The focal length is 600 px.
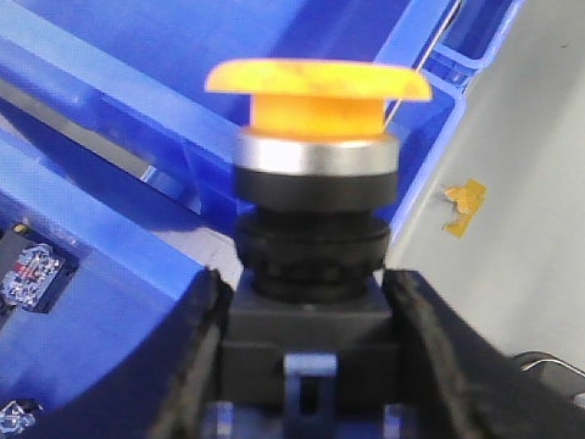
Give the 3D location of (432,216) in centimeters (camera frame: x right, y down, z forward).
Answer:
(25.3, -0.6, 108.7)

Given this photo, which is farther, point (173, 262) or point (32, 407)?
point (32, 407)

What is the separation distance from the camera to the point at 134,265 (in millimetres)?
227

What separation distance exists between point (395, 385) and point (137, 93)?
0.593 feet

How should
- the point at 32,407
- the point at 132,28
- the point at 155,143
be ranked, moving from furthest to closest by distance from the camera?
the point at 132,28 → the point at 32,407 → the point at 155,143

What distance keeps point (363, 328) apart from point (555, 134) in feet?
3.745

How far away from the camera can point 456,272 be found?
3.452 ft

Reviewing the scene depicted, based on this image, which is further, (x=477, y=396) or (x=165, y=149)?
(x=165, y=149)

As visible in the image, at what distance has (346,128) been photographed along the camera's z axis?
10.5cm

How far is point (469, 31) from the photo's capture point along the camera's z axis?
3.245 ft

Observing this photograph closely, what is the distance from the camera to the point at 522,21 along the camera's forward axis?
120.1 cm

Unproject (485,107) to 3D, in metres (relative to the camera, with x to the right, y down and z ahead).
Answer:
(0.374, -0.216, 1.148)

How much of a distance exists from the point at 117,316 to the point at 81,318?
0.067 feet

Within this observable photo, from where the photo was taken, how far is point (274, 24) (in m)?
0.431

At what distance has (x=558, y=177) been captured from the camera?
1096 mm

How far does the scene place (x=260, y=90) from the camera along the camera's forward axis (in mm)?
104

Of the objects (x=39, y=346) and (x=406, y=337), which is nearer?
(x=406, y=337)

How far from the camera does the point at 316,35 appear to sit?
429mm

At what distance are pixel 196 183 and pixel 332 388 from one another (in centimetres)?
22.3

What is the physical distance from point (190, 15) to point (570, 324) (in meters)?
0.863

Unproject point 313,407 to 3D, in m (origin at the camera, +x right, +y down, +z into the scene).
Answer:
(0.004, 0.032, 0.104)

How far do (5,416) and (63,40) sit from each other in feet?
0.635

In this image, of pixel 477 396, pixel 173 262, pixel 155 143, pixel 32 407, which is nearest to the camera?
pixel 477 396
